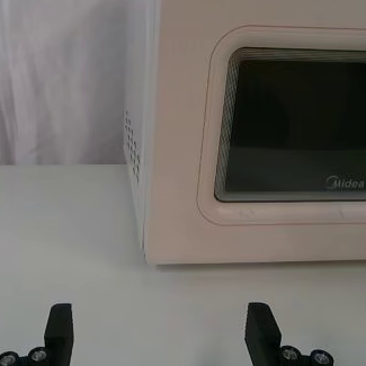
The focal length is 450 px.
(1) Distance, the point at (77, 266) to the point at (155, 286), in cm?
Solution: around 7.5cm
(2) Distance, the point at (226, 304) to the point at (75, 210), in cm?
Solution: around 21.3cm
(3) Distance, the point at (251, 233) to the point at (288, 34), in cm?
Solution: around 16.5cm
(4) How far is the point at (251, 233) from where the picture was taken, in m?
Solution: around 0.392m
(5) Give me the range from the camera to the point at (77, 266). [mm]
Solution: around 399mm
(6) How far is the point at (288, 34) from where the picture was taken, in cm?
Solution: around 32.2cm
